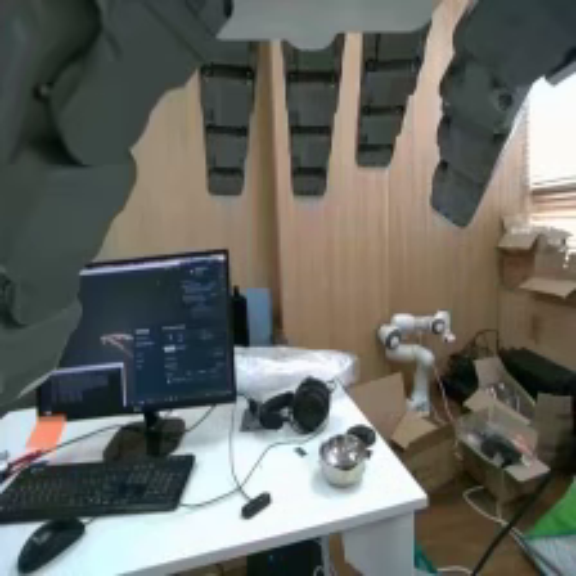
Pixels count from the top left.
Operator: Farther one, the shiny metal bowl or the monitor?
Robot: The monitor.
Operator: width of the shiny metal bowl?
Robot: 3.8 inches.
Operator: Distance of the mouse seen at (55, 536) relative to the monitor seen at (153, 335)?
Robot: 15.8 inches.
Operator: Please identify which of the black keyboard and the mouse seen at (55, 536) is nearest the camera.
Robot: The mouse.
